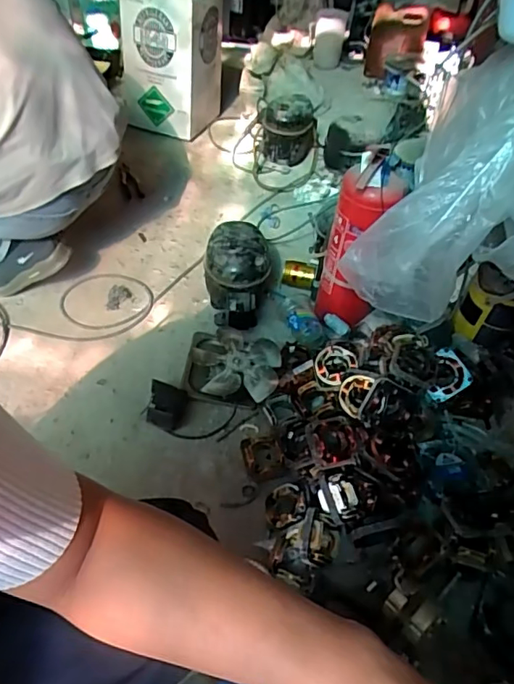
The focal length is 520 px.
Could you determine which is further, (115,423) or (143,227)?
(143,227)

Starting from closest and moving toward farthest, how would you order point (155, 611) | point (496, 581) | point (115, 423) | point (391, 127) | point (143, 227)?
point (155, 611)
point (496, 581)
point (115, 423)
point (143, 227)
point (391, 127)

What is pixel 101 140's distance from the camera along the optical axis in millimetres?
1024

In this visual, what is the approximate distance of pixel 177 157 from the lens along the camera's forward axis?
1.666m

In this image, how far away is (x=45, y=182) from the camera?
3.070 ft

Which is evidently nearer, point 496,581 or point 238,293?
point 496,581

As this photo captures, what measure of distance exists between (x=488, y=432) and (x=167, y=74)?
4.213 ft

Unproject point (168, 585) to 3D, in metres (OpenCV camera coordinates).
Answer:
(-0.053, 0.146, 0.313)

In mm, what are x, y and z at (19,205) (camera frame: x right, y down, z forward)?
(-436, -250, 937)

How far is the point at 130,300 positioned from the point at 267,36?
1651mm

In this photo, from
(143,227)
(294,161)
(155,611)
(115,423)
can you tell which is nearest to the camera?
(155,611)

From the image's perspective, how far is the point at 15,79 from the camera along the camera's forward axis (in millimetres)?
855

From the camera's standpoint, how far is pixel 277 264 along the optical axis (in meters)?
1.289

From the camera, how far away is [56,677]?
36.8 centimetres

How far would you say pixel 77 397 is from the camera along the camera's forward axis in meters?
1.027

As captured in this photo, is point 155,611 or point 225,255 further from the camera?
point 225,255

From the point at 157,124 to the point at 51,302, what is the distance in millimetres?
800

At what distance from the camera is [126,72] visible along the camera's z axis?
5.119ft

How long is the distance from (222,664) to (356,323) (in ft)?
3.129

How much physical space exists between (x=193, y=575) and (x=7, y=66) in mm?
889

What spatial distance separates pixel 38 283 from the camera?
1188 mm

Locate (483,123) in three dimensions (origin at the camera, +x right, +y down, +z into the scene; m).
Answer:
(0.264, -0.255, 0.615)

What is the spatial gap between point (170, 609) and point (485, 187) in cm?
49.5
